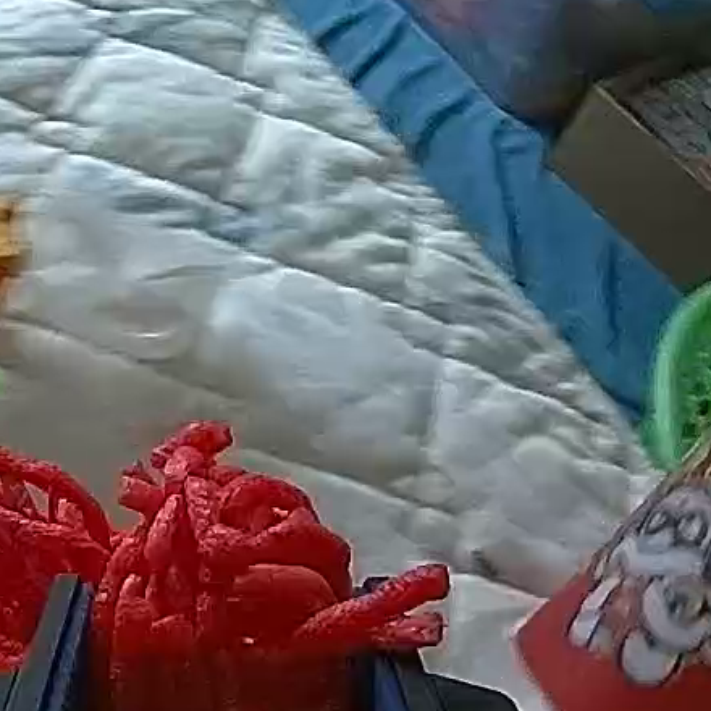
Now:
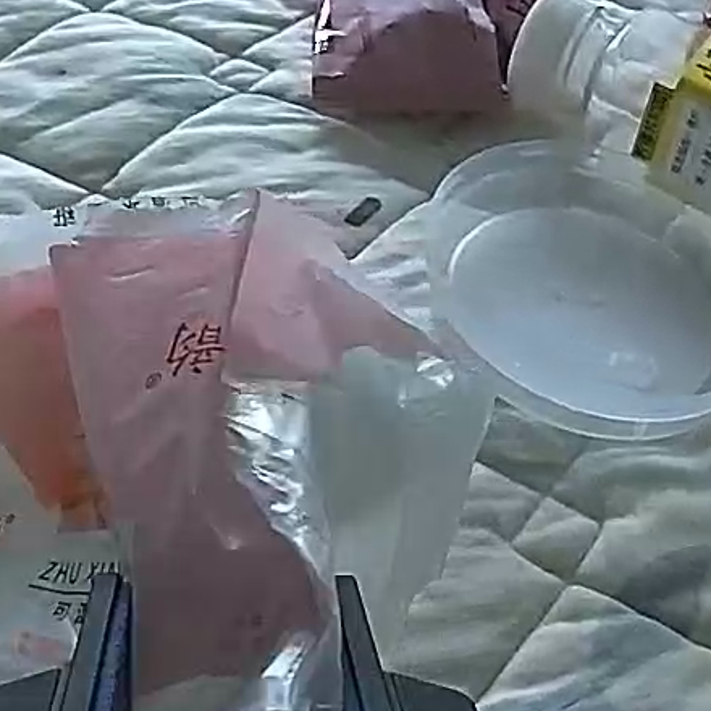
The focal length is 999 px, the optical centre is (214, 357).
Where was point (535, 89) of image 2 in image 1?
out of view
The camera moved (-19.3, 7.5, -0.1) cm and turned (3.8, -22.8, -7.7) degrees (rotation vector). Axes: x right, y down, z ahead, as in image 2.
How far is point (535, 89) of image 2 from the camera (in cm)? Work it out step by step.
In image 1: out of view, so can't triangulate
Estimated depth ≈ 28.3 cm
